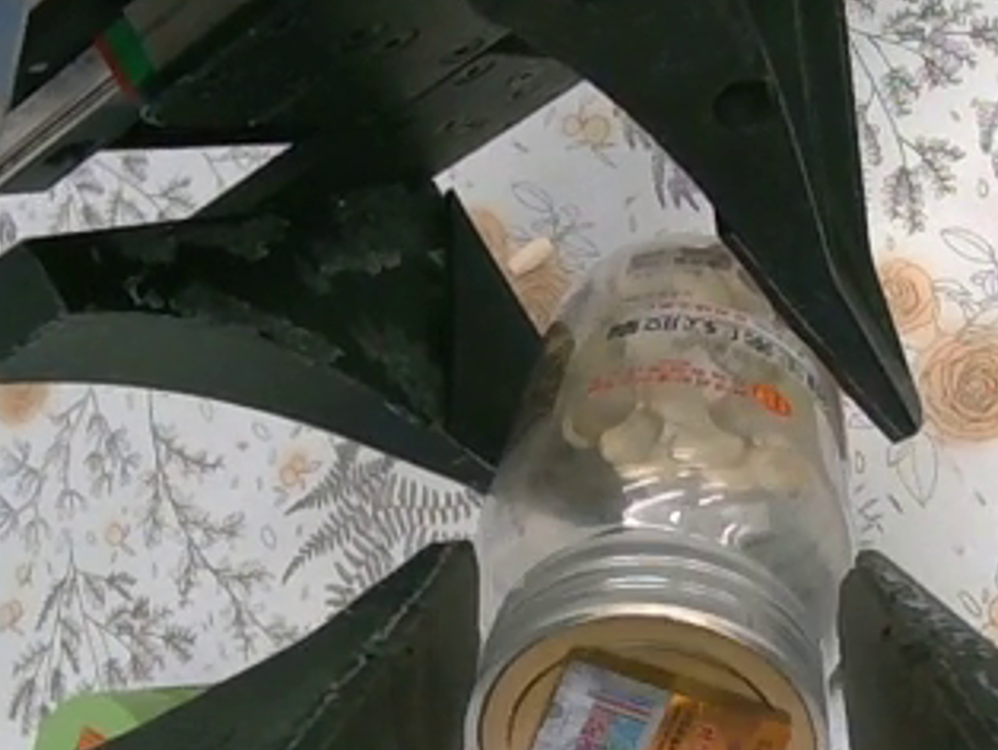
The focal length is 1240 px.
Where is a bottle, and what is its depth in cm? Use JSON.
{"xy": [669, 538], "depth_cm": 13.7}
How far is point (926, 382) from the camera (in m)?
0.430
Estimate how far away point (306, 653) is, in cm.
10.7
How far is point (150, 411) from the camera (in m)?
0.545
